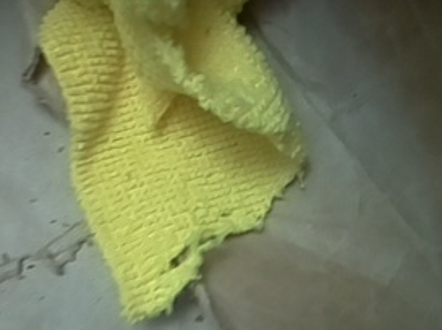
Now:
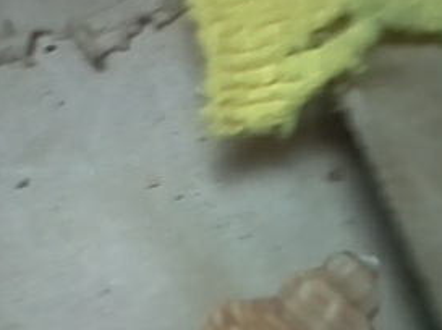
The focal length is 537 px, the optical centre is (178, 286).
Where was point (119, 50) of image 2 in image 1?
[70, 261]
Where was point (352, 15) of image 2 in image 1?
[190, 249]
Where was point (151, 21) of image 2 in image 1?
[85, 241]
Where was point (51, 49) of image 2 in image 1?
[31, 267]
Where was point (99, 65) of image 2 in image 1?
[60, 272]
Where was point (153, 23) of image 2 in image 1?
[86, 242]
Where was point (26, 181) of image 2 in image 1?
out of view
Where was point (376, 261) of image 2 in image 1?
out of view
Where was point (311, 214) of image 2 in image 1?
out of view
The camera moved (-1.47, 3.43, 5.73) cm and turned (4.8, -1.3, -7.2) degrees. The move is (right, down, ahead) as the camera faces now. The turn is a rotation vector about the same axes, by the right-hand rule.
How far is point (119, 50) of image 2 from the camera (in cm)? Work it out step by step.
Same point in image 1: (70, 261)
Lens distortion: small
With the camera's turn undone = (70, 261) rotated by (-4.8, 1.3, 7.2) degrees = (84, 293)
Parallax in y = 293 - 50 = 243 px
Pixels from centre = 293 - 286 = 7 px
Depth = (focal length * move down - pixels from centre * move ahead) / parallax = (537 * 3.43 - 7 * 5.73) / 243 = (1841.91 - 40.11) / 243 = 1801.8 / 243 = 7.4 cm
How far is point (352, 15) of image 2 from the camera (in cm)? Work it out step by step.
Same point in image 1: (190, 249)
Lens distortion: too large to triangulate
Depth by eye ≈ 6.2 cm
